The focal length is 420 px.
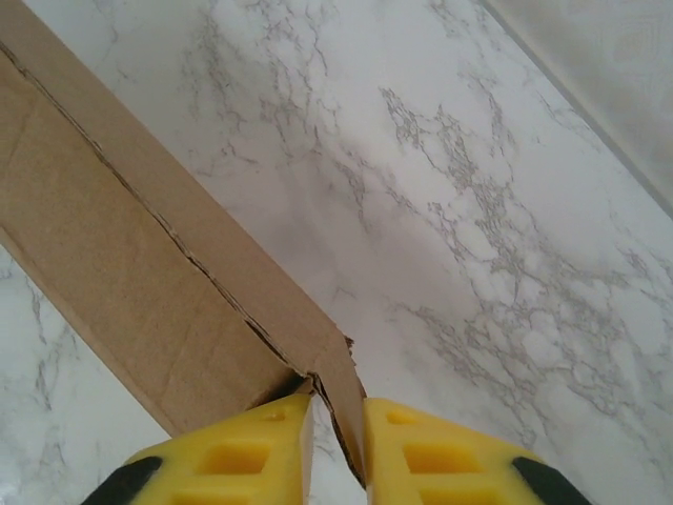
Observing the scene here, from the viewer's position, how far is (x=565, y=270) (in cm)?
33.6

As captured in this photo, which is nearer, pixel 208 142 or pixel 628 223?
pixel 208 142

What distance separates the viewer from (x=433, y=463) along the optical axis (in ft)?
0.235

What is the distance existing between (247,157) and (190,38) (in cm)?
12.6

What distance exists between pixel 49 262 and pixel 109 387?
6.50 inches

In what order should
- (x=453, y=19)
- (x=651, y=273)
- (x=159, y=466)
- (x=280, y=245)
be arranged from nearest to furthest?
(x=159, y=466) → (x=280, y=245) → (x=651, y=273) → (x=453, y=19)

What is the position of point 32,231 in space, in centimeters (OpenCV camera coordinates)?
(-8.5, -0.7, 11.4)

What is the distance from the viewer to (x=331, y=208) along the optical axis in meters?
0.318

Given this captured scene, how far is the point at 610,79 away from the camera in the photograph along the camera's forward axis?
39.7 cm

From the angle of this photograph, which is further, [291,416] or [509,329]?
[509,329]

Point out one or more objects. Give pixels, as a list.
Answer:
- box (126, 242)

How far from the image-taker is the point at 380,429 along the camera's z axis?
0.073 metres

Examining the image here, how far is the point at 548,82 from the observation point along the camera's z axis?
1.350 feet

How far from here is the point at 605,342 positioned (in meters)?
0.320

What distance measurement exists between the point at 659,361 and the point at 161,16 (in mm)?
500

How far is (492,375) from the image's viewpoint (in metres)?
0.295

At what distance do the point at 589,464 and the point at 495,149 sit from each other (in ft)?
0.839

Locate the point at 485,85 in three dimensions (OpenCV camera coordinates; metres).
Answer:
(0.143, -0.163, 0.393)
